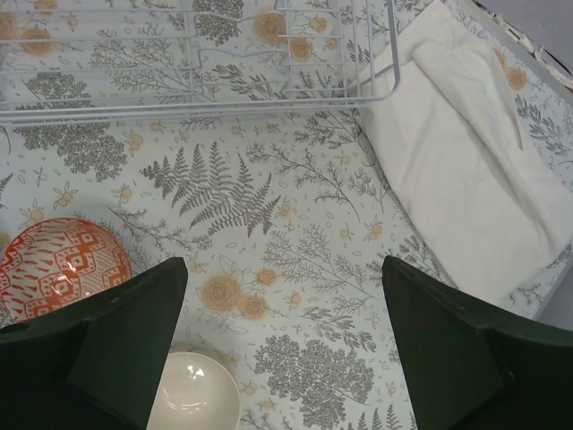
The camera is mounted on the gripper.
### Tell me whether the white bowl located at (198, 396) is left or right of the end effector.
The white bowl located at (198, 396)? left.

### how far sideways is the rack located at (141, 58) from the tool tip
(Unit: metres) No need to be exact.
0.16 m left.

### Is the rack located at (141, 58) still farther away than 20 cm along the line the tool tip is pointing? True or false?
true

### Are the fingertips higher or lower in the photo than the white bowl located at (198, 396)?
In the photo, the fingertips appear higher than the white bowl located at (198, 396).

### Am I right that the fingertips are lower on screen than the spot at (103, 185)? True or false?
True.

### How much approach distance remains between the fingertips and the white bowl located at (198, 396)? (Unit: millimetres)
That'd be 21 mm.

